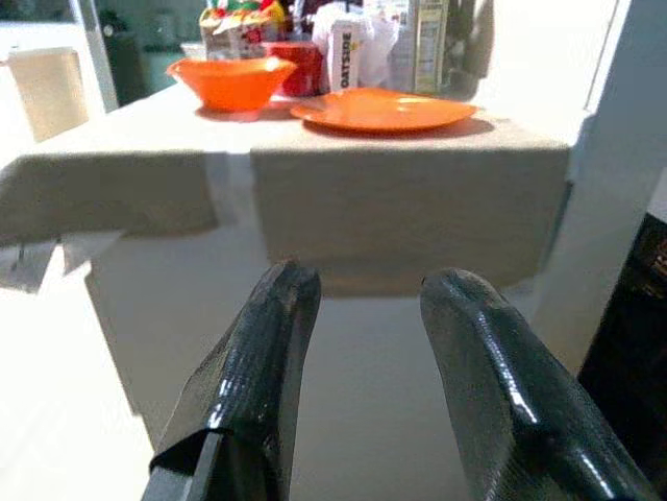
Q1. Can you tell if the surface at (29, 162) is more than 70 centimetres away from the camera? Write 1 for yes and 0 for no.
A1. 0

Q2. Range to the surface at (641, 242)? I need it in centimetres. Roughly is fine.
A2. 52 centimetres.

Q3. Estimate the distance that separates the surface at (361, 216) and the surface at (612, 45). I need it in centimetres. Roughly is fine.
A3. 29 centimetres.

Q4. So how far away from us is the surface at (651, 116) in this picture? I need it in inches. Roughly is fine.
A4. 17 inches.

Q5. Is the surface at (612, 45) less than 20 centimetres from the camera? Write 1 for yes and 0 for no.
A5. 0

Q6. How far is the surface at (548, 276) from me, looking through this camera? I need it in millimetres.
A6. 521 millimetres.

